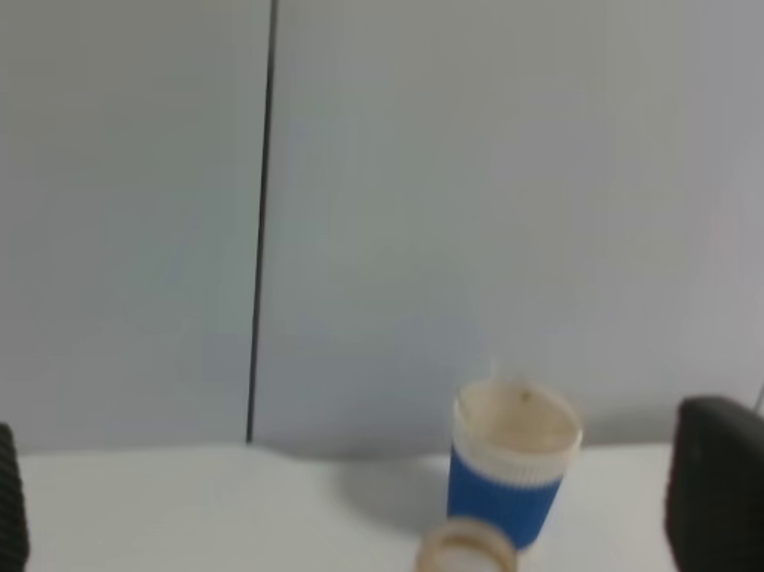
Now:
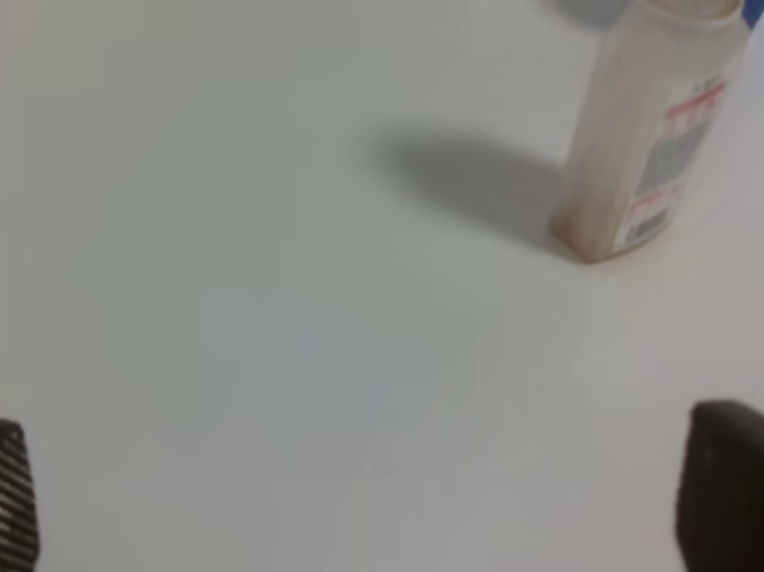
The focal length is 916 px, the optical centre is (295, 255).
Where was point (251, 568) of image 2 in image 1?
out of view
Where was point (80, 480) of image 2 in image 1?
out of view
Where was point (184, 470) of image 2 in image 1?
out of view
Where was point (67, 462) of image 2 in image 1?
out of view
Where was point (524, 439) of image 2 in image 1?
out of view
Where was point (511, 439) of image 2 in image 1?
out of view
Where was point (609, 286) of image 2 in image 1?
out of view
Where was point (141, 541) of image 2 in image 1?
out of view
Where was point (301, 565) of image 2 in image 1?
out of view
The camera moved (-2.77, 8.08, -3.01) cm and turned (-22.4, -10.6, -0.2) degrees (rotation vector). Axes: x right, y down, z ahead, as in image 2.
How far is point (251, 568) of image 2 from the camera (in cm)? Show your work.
In image 1: out of view, so can't triangulate
Estimated depth ≈ 37.8 cm
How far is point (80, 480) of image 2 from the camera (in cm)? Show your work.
In image 1: out of view, so can't triangulate
Estimated depth ≈ 40.8 cm
